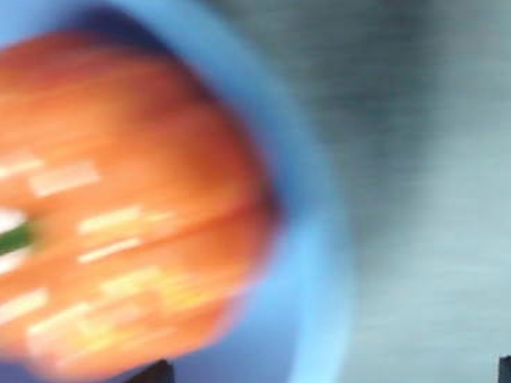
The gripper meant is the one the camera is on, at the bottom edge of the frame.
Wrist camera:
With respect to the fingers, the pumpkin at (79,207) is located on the left.
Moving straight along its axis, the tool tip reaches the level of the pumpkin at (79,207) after 2.2 cm.
